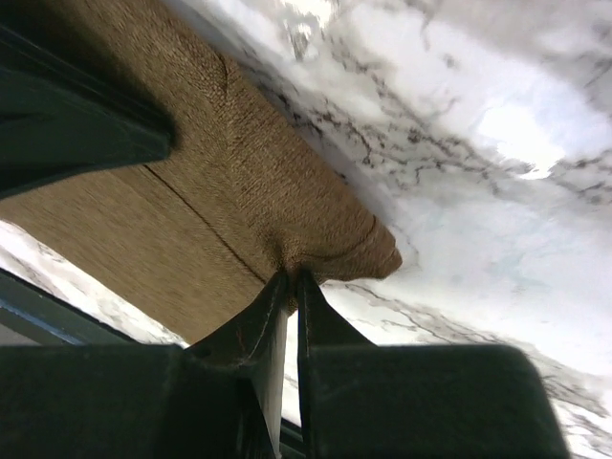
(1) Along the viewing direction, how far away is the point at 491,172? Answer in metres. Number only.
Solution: 0.110
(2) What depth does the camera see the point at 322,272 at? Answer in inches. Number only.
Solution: 5.8
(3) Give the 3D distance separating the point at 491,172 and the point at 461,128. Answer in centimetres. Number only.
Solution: 1.7
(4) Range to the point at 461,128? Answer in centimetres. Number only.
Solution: 10.4
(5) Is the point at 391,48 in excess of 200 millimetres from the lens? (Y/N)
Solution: N
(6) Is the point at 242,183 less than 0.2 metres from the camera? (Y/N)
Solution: Y
